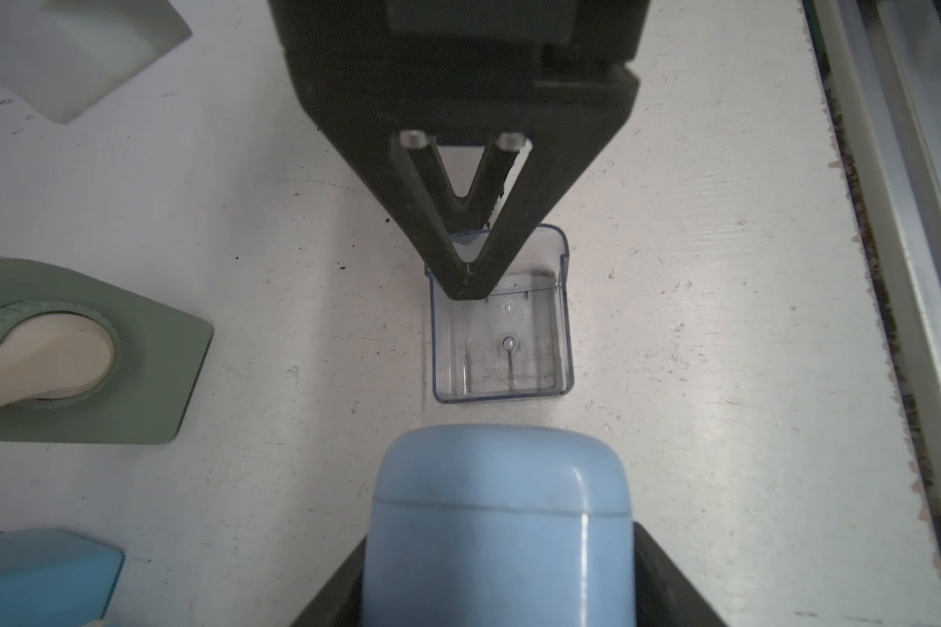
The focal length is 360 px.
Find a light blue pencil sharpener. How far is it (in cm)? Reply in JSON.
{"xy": [472, 528], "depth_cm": 6.8}
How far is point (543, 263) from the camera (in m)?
0.166
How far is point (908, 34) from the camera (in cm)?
16.7
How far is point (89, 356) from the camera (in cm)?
12.7
